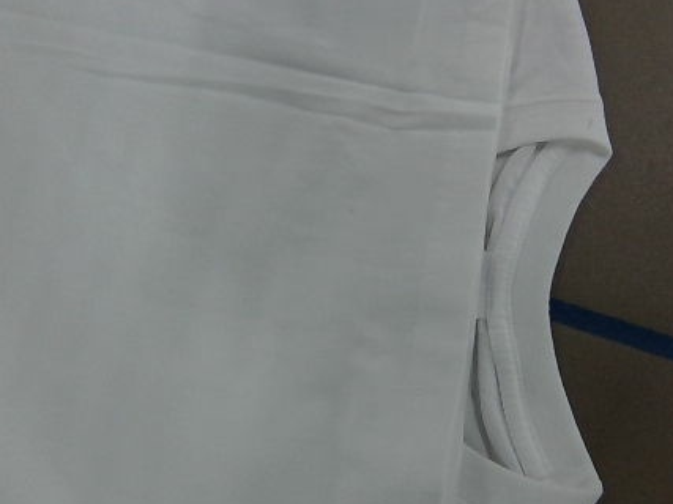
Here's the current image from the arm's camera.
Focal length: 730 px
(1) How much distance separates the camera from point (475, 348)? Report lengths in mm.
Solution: Approximately 309mm
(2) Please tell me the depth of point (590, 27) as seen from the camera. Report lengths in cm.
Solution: Approximately 34.4cm
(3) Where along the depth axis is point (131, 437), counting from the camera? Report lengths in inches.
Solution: Approximately 12.4in
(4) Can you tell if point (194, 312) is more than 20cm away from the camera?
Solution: Yes
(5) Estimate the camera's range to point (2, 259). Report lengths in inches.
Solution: Approximately 13.4in
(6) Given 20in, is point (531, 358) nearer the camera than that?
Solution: Yes
